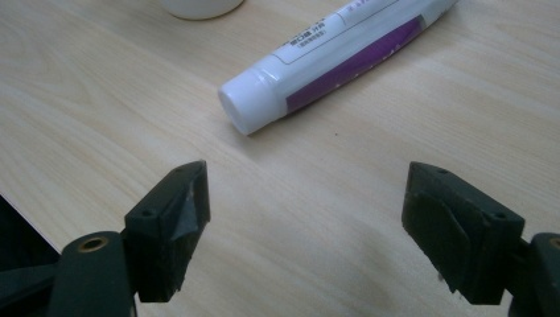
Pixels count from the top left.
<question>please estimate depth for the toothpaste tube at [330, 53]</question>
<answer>0.15 m, roughly.</answer>
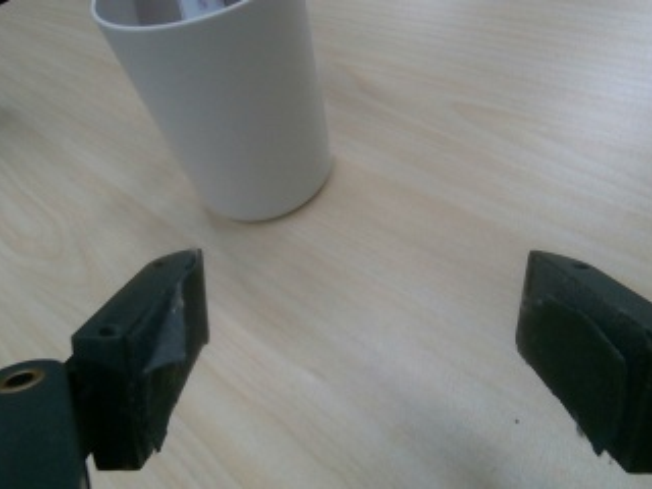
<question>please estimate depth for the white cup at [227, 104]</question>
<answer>0.16 m, roughly.</answer>
